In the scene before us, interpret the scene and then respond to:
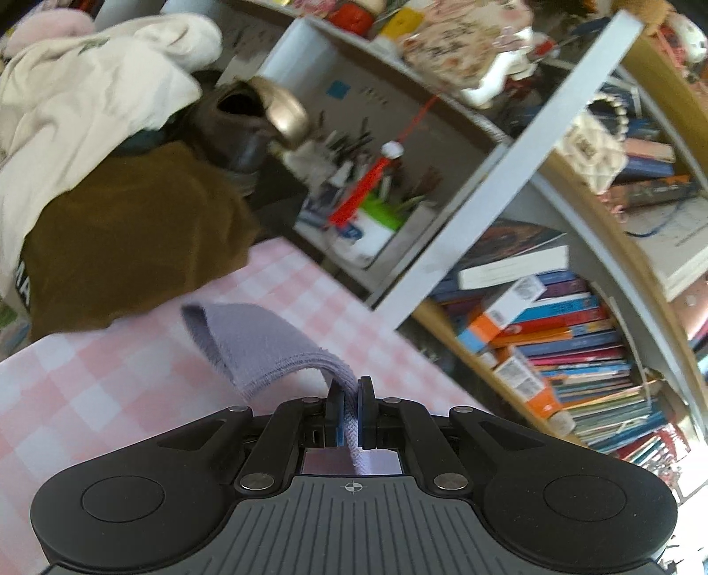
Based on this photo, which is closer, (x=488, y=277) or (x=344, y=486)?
(x=344, y=486)

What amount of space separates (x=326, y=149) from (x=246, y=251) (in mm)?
377

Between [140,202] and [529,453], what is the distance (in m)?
0.28

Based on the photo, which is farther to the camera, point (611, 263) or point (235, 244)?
point (611, 263)

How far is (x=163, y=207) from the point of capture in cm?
22.2

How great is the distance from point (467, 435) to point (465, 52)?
409 mm

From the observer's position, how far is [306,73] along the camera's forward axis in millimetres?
525

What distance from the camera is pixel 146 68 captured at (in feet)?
0.77

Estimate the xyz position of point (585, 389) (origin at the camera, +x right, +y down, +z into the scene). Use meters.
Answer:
(0.427, 0.157, 0.492)

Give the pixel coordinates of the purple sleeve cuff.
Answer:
[261, 343]

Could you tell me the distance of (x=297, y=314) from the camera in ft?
1.14

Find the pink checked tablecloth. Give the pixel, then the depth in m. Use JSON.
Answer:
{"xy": [111, 398], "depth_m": 0.159}

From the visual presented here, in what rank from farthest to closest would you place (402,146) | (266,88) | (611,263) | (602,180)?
(402,146), (611,263), (266,88), (602,180)

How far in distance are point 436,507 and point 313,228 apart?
1.599 feet

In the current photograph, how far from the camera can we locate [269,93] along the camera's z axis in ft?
1.24

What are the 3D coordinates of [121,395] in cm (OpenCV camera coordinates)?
(-14.8, 5.7, 16.6)

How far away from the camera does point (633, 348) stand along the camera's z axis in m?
0.40

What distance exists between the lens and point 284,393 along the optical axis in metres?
0.26

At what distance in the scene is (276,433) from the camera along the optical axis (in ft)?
0.26
